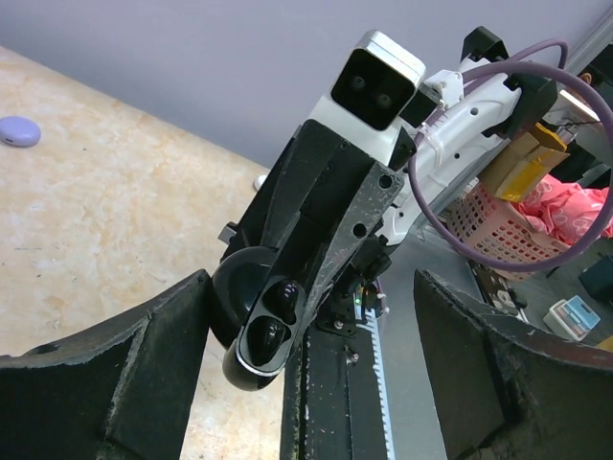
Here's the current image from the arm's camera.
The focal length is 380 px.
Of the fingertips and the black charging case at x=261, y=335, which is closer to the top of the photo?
The fingertips.
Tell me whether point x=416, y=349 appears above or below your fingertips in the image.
Below.
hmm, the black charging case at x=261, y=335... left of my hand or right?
Left.
